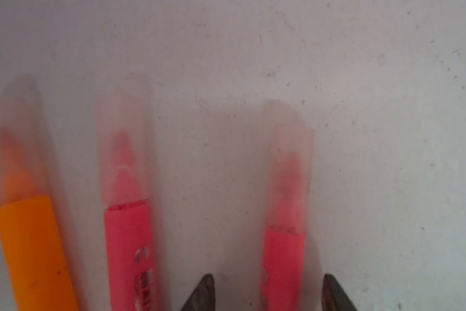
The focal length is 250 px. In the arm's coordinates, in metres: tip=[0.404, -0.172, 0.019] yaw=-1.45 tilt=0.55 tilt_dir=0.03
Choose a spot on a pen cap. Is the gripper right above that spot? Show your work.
Pen cap: pixel (289, 160)
Spot straight below the gripper: (266, 290)
Gap right in the picture ≈ 0.010 m
Gap up in the picture ≈ 0.045 m
Picture right, in the arm's axes = (cos(yaw), sin(yaw)) = (cos(-1.45), sin(-1.45)) = (0.121, -0.993)
Picture up, in the arm's axes = (-sin(yaw), cos(yaw)) = (0.993, 0.121)
Move = gap right × picture right + gap up × picture up = 0.010 × (0.121, -0.993) + 0.045 × (0.993, 0.121) = (0.046, -0.004) m
New position = tip + move = (0.404, -0.172) + (0.046, -0.004) = (0.450, -0.176) m
Distance to move = √(0.046² + (-0.004)²) = 0.046 m
Lined up (within 0.02 m)? 0.046 ≥ 0.02, so no
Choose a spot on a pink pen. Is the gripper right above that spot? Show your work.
Pink pen: pixel (282, 278)
Spot straight below the gripper: (266, 290)
Gap right in the picture ≈ 0.006 m
Gap up in the picture ≈ 0.004 m
Picture right, in the arm's axes = (cos(yaw), sin(yaw)) = (cos(-1.45), sin(-1.45)) = (0.121, -0.993)
Picture up, in the arm's axes = (-sin(yaw), cos(yaw)) = (0.993, 0.121)
Move = gap right × picture right + gap up × picture up = 0.006 × (0.121, -0.993) + 0.004 × (0.993, 0.121) = (0.005, -0.005) m
New position = tip + move = (0.404, -0.172) + (0.005, -0.005) = (0.409, -0.177) m
Distance to move = √(0.005² + (-0.005)²) = 0.007 m
Lined up (within 0.02 m)? 0.007 < 0.02, so yes
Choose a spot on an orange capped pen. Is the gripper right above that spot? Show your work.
Orange capped pen: pixel (36, 278)
Spot straight below the gripper: (266, 290)
Gap right in the picture ≈ -0.082 m
Gap up in the picture ≈ 0.007 m
Picture right, in the arm's axes = (cos(yaw), sin(yaw)) = (cos(-1.45), sin(-1.45)) = (0.121, -0.993)
Picture up, in the arm's axes = (-sin(yaw), cos(yaw)) = (0.993, 0.121)
Move = gap right × picture right + gap up × picture up = -0.082 × (0.121, -0.993) + 0.007 × (0.993, 0.121) = (-0.003, 0.082) m
New position = tip + move = (0.404, -0.172) + (-0.003, 0.082) = (0.401, -0.090) m
Distance to move = √((-0.003)² + 0.082²) = 0.082 m
Lined up (within 0.02 m)? 0.082 ≥ 0.02, so no
